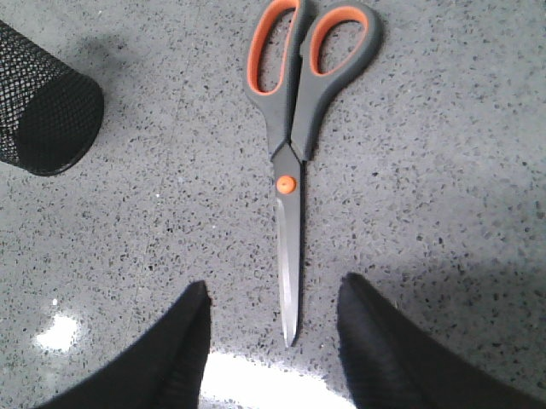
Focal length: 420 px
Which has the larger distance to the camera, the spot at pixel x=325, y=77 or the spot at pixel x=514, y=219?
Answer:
The spot at pixel x=325, y=77.
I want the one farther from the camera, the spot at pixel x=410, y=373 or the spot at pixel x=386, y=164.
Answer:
The spot at pixel x=386, y=164.
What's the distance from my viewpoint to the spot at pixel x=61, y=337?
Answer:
25.8 cm.
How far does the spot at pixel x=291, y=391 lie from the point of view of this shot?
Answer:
20.0 cm.
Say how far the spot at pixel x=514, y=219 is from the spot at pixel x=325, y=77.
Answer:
11.7 cm.
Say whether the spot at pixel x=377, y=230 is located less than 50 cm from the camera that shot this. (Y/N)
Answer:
Y.
